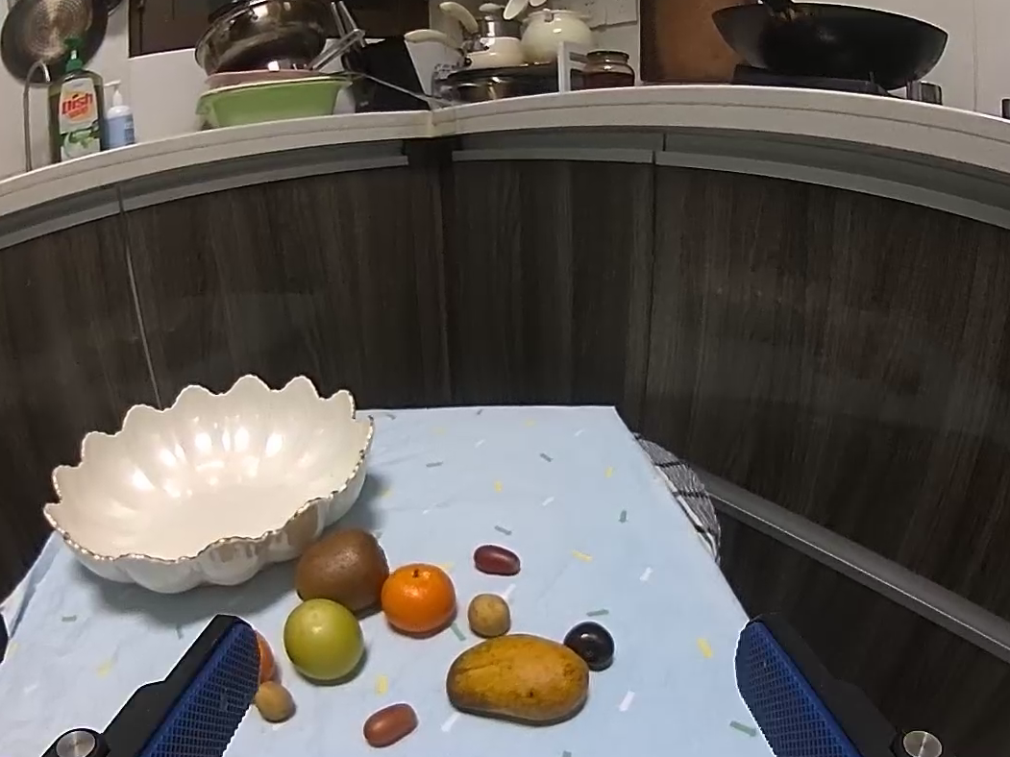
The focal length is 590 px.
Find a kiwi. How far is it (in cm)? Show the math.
Position in the image: (341, 568)
Edge pixels: (300, 557), (385, 578)
Apparent size = √((385 - 300)² + (578 - 557)²) = 88 px
True size ≈ 5.7 cm
Distance from the camera = focal length · true size / apparent size = 590 · 5.7 / 88 = 38.2 cm
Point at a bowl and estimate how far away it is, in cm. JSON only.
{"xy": [293, 95], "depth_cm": 86.1}
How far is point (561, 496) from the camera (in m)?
0.49
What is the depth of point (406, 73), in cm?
109.9
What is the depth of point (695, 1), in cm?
85.1
